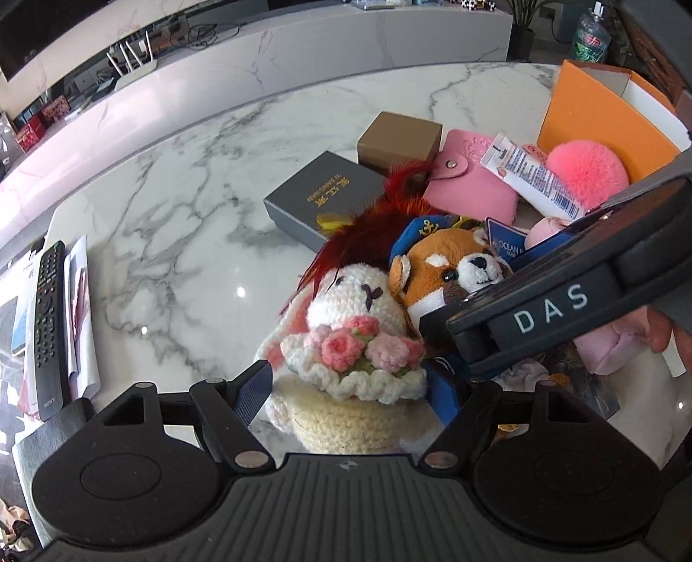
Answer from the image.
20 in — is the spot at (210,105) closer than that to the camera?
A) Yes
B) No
B
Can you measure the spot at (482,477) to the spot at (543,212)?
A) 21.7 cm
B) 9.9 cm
A
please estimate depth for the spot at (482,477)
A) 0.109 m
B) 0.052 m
B
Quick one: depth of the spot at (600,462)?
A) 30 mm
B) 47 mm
B
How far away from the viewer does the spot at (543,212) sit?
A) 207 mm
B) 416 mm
A
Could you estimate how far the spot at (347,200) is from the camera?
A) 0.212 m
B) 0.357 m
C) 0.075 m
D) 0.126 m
A
